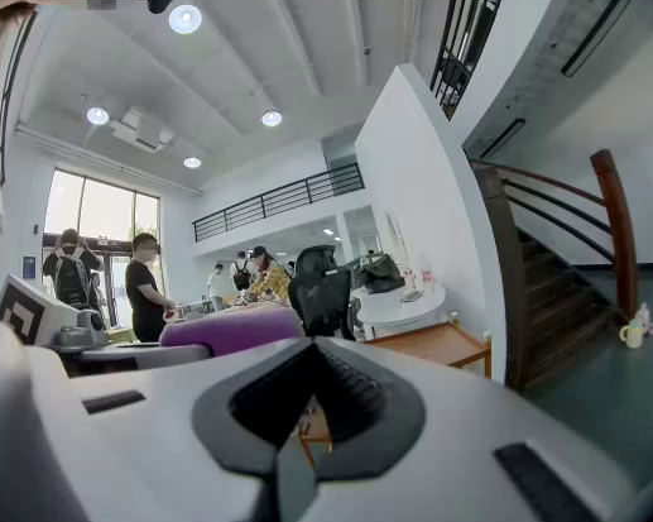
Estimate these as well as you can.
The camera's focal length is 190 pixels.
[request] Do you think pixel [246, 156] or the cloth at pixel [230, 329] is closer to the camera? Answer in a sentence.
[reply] In the comparison between pixel [246, 156] and the cloth at pixel [230, 329], the closer to the camera is the cloth at pixel [230, 329].
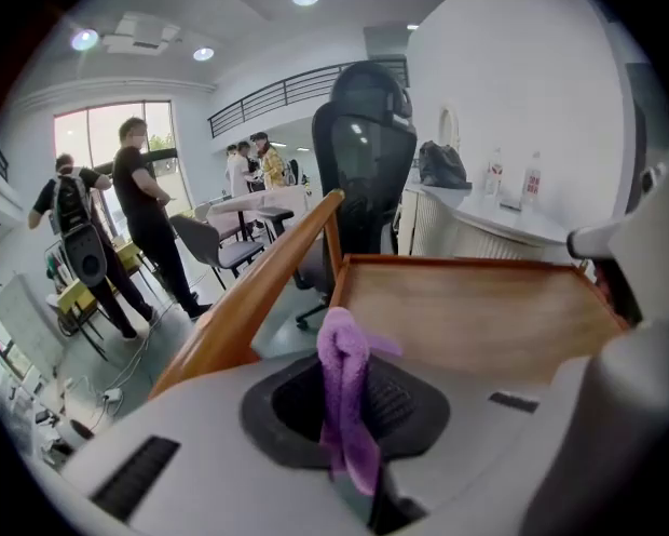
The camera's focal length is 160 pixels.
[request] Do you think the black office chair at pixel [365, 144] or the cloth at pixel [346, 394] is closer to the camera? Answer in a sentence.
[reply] In the comparison between the black office chair at pixel [365, 144] and the cloth at pixel [346, 394], the closer to the camera is the cloth.
